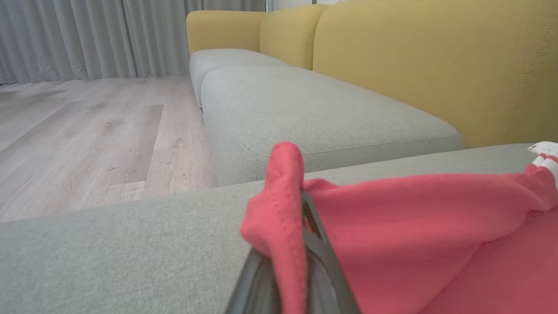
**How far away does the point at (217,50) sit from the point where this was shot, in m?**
Approximately 2.222m.

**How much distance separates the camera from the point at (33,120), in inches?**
Approximately 68.6in.

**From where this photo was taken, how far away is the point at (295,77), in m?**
Approximately 1.026m.

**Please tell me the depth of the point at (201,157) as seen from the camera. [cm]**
Approximately 124.9cm.

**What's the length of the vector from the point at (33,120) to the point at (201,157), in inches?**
Approximately 52.5in.

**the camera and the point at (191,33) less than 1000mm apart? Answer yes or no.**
No.

